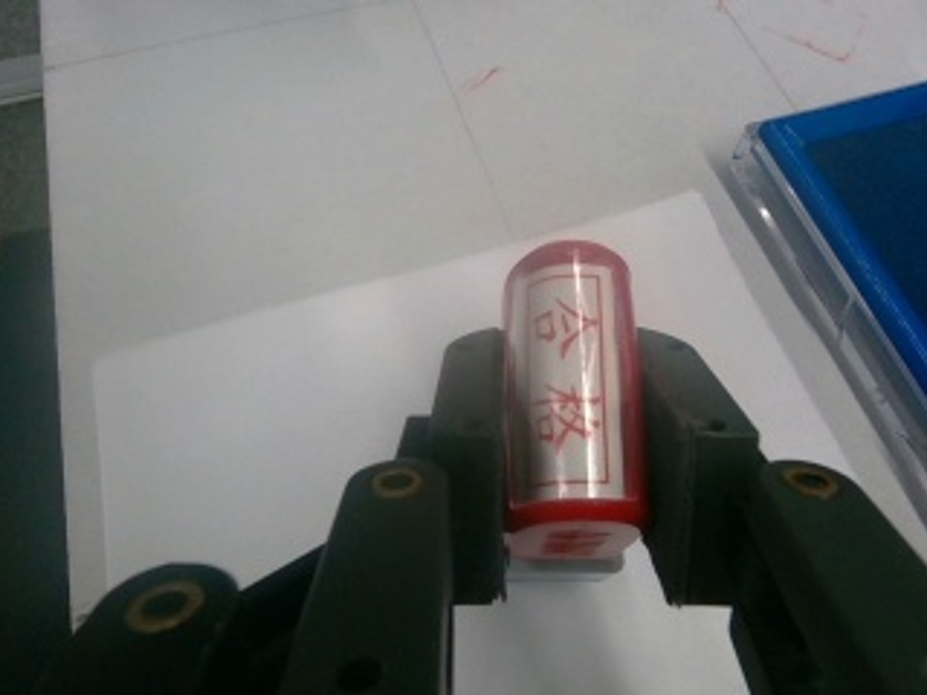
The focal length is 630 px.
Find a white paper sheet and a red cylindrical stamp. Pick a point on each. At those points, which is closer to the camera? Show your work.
White paper sheet: at (273, 421), depth ~ 13.3 cm
Red cylindrical stamp: at (572, 392), depth ~ 8.6 cm
Comparison: 8.6 < 13.3
Closer: red cylindrical stamp
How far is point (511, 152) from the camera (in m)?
0.169
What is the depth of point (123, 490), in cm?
12.7
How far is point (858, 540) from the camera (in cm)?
6.0
